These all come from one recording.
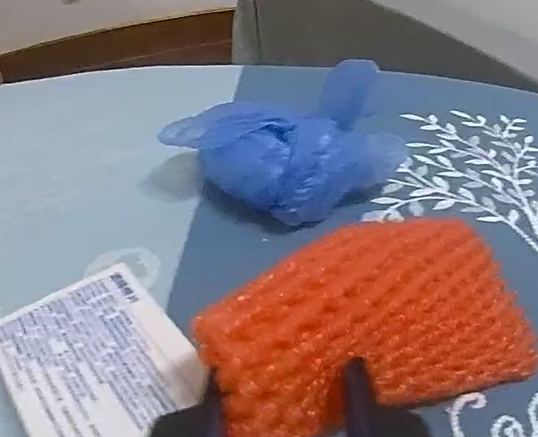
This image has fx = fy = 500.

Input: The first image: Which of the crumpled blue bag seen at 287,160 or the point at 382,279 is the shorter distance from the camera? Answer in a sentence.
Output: Of the crumpled blue bag seen at 287,160 and the point at 382,279, the shallower in depth is the point at 382,279.
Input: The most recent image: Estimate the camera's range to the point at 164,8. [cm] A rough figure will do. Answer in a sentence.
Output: Along the camera's viewing axis, the point at 164,8 is 196 centimeters out.
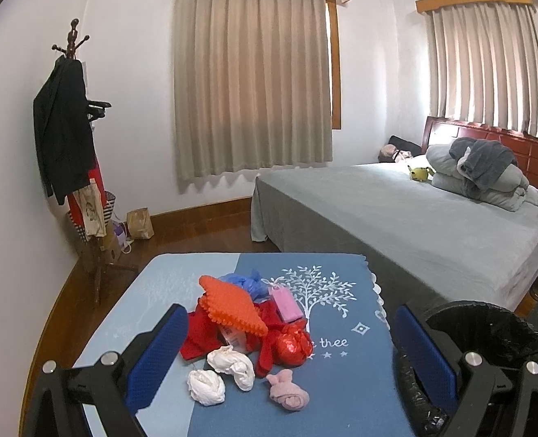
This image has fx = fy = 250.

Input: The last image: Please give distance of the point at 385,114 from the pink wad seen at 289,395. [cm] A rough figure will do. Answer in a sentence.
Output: A straight line from the point at 385,114 to the pink wad seen at 289,395 would be 333 centimeters long.
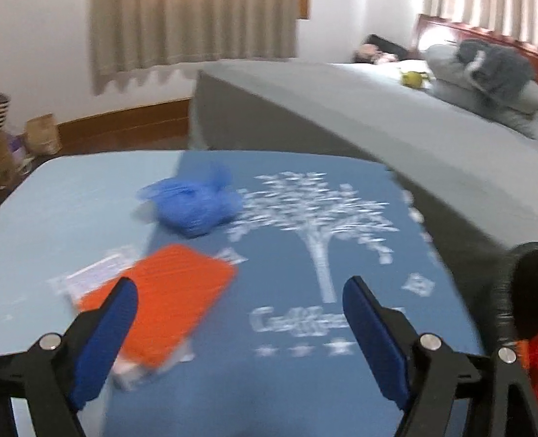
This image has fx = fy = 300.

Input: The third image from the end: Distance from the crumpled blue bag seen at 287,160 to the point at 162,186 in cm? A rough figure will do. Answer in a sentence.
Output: The actual distance between the point at 162,186 and the crumpled blue bag seen at 287,160 is close to 8 centimeters.
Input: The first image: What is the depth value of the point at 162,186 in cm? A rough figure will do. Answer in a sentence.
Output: The point at 162,186 has a depth from the camera of 26 centimeters.
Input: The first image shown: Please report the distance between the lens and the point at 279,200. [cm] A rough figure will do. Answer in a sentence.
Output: Along the camera's viewing axis, the point at 279,200 is 22 centimeters out.
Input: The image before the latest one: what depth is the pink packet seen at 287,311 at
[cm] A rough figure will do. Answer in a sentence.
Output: The camera's distance to the pink packet seen at 287,311 comes out to 43 centimeters.
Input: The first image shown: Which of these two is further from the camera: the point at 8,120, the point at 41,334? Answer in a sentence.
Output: Comparing the point at 8,120 with the point at 41,334, the object at greater depth is the point at 8,120.
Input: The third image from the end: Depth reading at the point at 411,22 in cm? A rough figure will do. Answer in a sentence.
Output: Measured from the camera, the point at 411,22 is 85 centimeters away.
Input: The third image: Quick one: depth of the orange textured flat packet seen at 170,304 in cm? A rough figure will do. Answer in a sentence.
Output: From the lens, the orange textured flat packet seen at 170,304 is about 19 centimeters away.
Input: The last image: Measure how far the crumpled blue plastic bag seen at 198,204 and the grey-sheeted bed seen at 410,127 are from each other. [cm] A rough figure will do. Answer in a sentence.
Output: The segment joining the crumpled blue plastic bag seen at 198,204 and the grey-sheeted bed seen at 410,127 has a length of 76 centimeters.
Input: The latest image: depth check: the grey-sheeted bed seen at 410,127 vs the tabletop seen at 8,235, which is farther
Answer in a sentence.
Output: Between the tabletop seen at 8,235 and the grey-sheeted bed seen at 410,127, the one that lies farther from the camera is the grey-sheeted bed.
